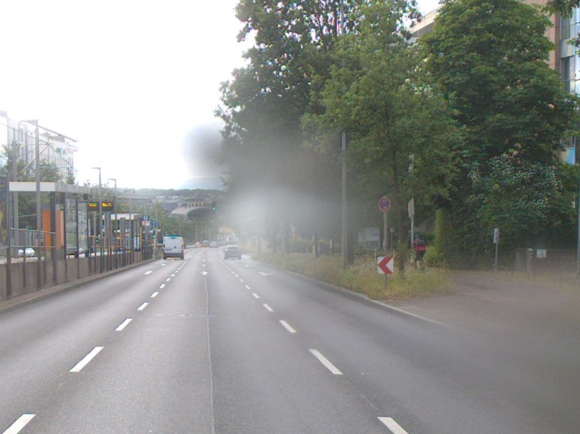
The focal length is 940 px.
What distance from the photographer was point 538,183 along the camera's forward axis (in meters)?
43.3

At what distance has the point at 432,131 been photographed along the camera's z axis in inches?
1291

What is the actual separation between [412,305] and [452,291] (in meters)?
6.04

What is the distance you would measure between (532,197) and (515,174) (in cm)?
122

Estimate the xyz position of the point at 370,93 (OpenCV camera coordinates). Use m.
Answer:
(2.58, -3.83, 31.14)

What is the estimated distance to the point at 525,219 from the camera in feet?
140

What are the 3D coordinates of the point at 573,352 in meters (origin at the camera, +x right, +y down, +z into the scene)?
(4.21, 1.93, 14.35)

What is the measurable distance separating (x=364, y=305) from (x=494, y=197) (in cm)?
1890

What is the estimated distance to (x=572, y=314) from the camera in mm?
22870

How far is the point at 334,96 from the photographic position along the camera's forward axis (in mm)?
30879

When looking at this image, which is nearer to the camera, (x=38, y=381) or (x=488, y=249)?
(x=38, y=381)

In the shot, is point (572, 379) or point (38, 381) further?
point (572, 379)

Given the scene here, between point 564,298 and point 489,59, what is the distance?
739 inches

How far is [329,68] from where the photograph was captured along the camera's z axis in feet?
124

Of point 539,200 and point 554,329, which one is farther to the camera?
point 539,200

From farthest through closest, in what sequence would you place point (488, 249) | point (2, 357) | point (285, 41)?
point (488, 249), point (285, 41), point (2, 357)

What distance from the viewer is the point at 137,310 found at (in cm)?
2281

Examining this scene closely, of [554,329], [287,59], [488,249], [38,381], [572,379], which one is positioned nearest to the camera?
[38,381]

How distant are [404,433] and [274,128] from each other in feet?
121

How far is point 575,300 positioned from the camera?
89.9ft

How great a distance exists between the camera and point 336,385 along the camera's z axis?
10.8 meters

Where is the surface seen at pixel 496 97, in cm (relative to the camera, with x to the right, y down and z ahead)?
(920, -512, 4330)

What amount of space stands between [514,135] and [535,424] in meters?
35.5
